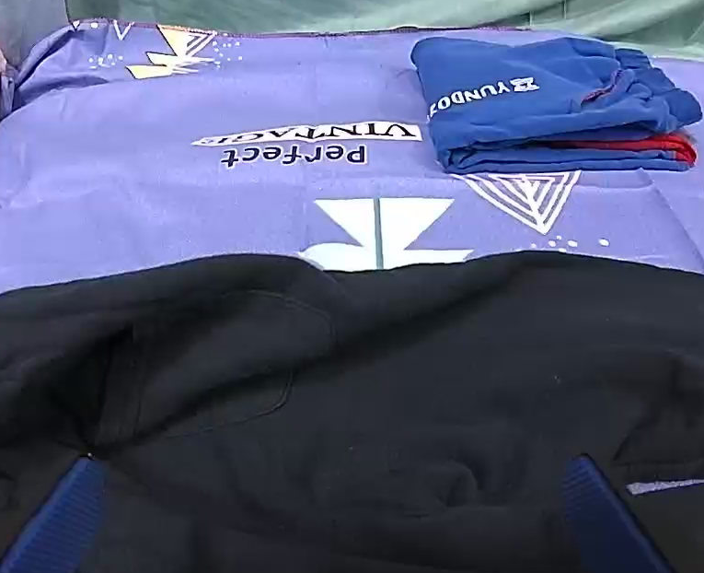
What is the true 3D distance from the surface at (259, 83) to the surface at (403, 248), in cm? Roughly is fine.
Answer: 26cm
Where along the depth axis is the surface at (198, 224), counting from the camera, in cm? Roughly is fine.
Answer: 35cm
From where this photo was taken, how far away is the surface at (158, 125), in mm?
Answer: 445mm
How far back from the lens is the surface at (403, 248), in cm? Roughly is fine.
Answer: 33cm
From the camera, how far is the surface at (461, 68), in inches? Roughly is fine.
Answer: 17in
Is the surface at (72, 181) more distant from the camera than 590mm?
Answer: no
